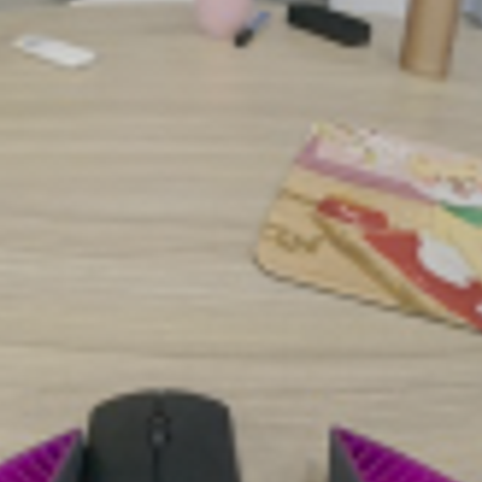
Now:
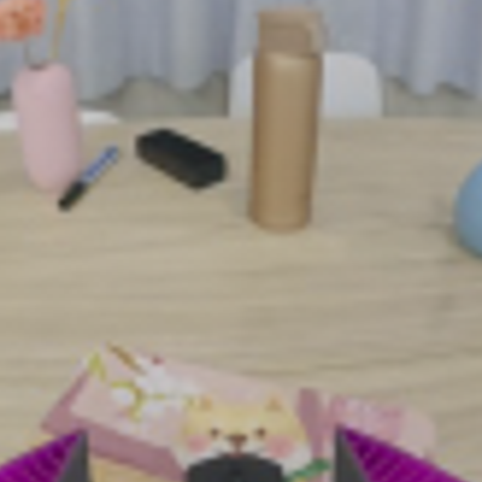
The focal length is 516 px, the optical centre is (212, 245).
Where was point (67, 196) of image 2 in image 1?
[241, 37]
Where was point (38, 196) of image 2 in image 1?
[208, 38]
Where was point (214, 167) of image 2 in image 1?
[362, 32]
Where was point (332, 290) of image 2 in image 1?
out of view
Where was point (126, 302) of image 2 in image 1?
[327, 101]
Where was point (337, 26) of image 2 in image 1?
out of view
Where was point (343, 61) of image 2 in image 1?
out of view
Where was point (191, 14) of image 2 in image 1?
out of view
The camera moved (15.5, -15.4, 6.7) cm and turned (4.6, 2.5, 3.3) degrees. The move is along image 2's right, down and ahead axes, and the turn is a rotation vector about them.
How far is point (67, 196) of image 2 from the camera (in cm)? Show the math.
Match in image 1: (241, 37)
Lens distortion: too large to triangulate
Depth by eye ~ 54.9 cm
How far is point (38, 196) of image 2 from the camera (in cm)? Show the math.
Match in image 1: (208, 38)
Lens distortion: too large to triangulate
Depth by eye ~ 57.0 cm
